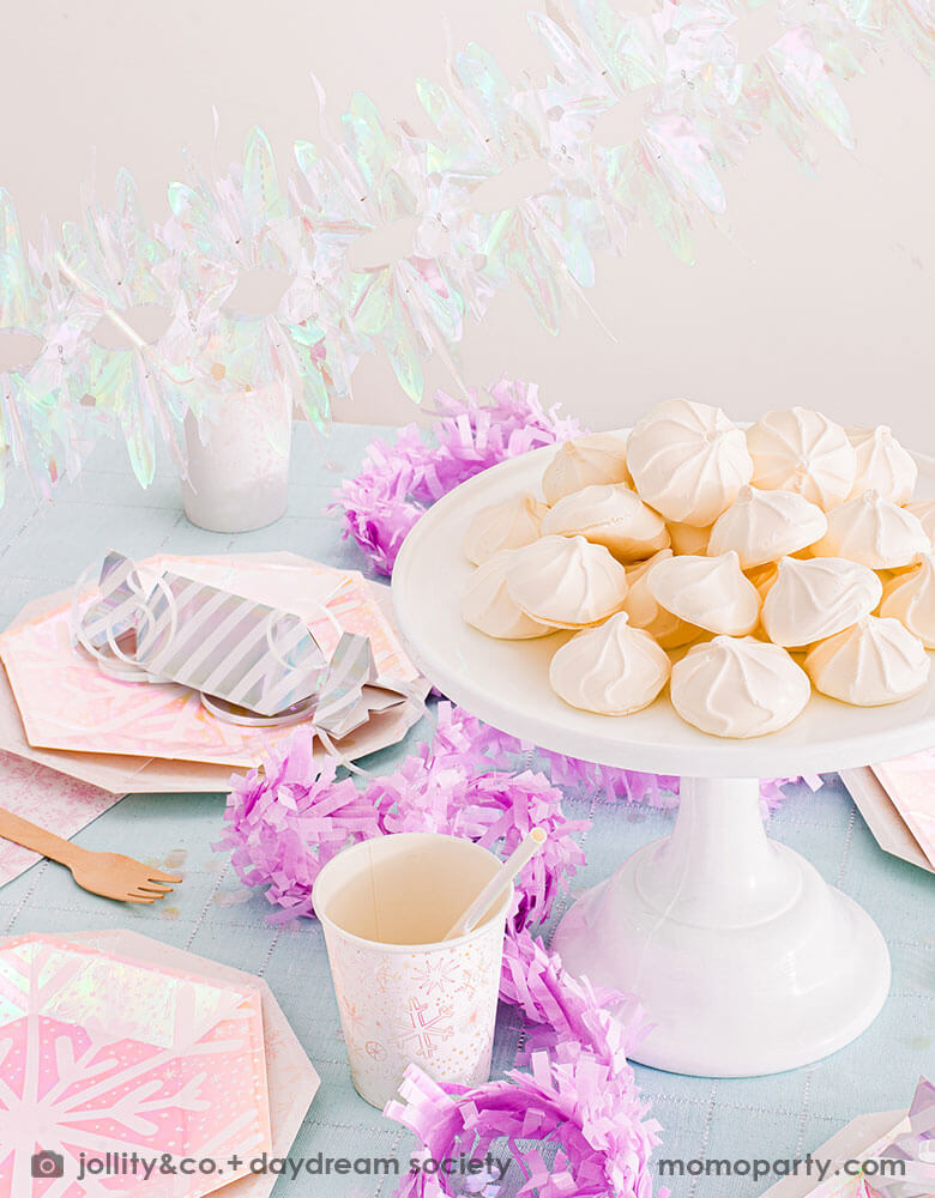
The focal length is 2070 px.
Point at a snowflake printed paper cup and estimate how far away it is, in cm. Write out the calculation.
Location: (412, 957)
Endpoints: (403, 833), (429, 1075)
Span in pixels = sqrt((429 - 403)**2 + (1075 - 833)**2) = 243 px
Actual span ~ 9.7 cm
Depth = focal length * actual span / span in pixels = 2070 * 9.7 / 243 = 82.6 cm
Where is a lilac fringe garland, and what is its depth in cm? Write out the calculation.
Location: (428, 798)
Endpoints: (227, 822), (816, 779)
Span in pixels = sqrt((816 - 227)**2 + (822 - 779)**2) = 591 px
Actual span ~ 26.8 cm
Depth = focal length * actual span / span in pixels = 2070 * 26.8 / 591 = 93.9 cm
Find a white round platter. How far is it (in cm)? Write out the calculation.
Location: (719, 864)
Endpoints: (432, 509), (844, 1041)
Span in pixels = sqrt((844 - 432)**2 + (1041 - 509)**2) = 673 px
Actual span ~ 28.4 cm
Depth = focal length * actual span / span in pixels = 2070 * 28.4 / 673 = 87.4 cm
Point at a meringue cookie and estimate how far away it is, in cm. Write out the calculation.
Location: (739, 688)
Endpoints: (671, 685), (810, 690)
Span in pixels = sqrt((810 - 671)**2 + (690 - 685)**2) = 139 px
Actual span ~ 5.1 cm
Depth = focal length * actual span / span in pixels = 2070 * 5.1 / 139 = 75.9 cm
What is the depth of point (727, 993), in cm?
86.9
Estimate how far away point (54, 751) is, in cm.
101.8
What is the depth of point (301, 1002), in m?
0.886
